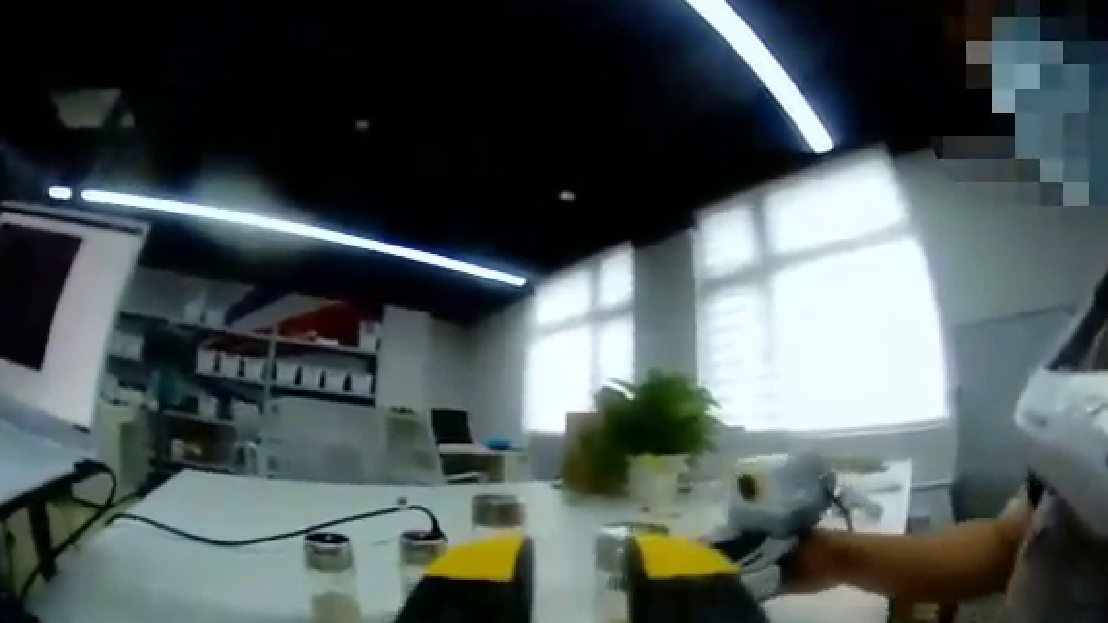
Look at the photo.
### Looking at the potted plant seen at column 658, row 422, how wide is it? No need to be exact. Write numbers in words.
thirteen inches

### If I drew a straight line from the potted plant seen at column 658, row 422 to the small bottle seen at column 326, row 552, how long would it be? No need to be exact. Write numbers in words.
thirty-seven inches

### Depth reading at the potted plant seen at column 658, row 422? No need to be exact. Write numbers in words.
forty-three inches

